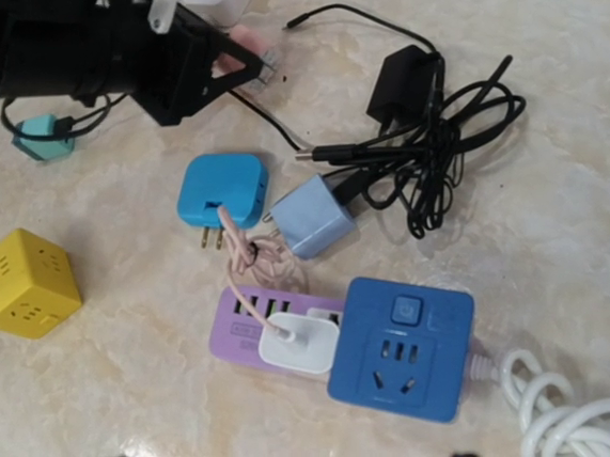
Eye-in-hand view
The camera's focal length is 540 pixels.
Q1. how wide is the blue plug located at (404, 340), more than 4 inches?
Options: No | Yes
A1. No

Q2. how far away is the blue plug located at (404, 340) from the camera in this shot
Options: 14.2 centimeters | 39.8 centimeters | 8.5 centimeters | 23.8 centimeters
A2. 23.8 centimeters

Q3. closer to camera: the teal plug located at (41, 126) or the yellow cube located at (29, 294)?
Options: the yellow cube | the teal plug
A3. the yellow cube

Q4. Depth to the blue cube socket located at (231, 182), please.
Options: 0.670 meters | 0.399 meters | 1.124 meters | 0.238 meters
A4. 0.399 meters

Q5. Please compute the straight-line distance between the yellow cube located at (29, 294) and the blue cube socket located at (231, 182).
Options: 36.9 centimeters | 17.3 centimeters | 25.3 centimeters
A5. 17.3 centimeters

